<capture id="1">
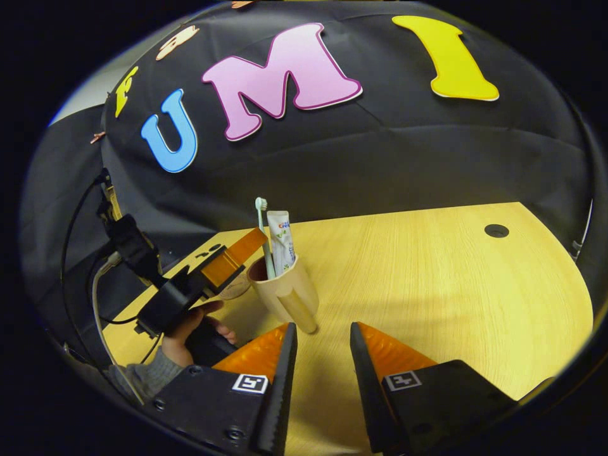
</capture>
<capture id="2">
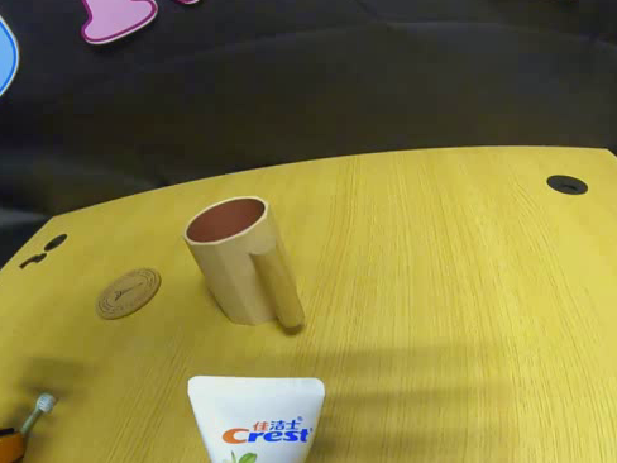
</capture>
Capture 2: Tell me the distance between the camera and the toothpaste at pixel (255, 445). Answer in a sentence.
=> The toothpaste at pixel (255, 445) appears at a camera distance of 0.12 metres.
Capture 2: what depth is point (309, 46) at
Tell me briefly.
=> Point (309, 46) is at a depth of 0.48 metres.
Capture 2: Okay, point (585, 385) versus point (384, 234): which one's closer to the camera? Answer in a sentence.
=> Of point (384, 234) and point (585, 385), the one nearer the lens is point (585, 385).
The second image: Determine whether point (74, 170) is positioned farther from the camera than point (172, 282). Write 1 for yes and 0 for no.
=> 1
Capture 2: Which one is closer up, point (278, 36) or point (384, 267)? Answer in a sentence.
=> Of point (278, 36) and point (384, 267), the shallower in depth is point (384, 267).
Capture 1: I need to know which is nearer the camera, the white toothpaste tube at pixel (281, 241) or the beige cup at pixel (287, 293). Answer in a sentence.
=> The nearer to the camera, of the white toothpaste tube at pixel (281, 241) and the beige cup at pixel (287, 293), is the beige cup.
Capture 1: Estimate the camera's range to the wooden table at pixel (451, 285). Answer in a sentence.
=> The estimated depth of the wooden table at pixel (451, 285) from the camera is 0.21 metres.
